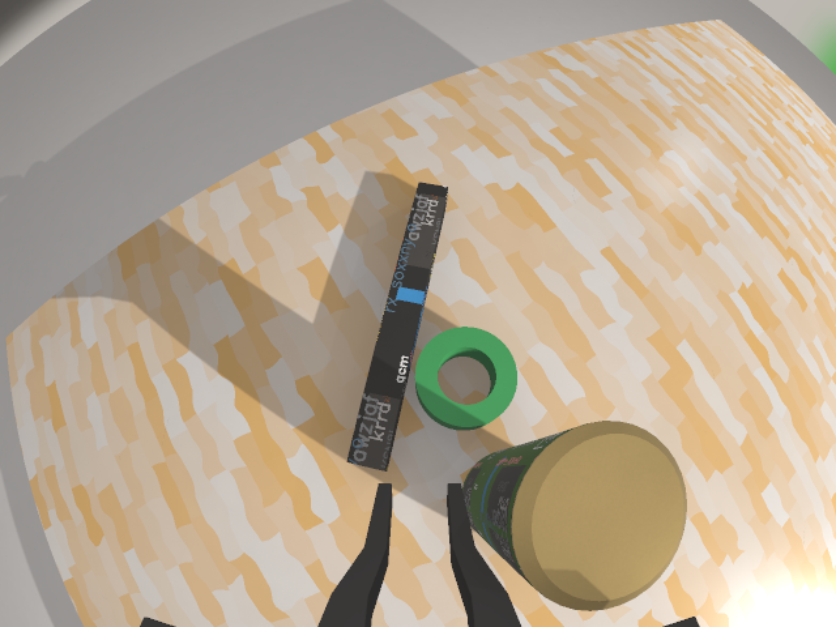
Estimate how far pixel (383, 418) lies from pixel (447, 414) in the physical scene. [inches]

1.3

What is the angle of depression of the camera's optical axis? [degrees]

68

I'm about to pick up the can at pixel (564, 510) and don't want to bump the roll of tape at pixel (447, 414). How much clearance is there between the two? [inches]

0.6

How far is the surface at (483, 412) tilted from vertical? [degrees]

90

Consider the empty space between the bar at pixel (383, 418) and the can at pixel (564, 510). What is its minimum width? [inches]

1.7

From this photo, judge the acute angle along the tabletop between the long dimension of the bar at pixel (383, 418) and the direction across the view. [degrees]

78

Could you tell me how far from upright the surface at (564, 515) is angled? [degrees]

90

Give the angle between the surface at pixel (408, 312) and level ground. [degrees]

0

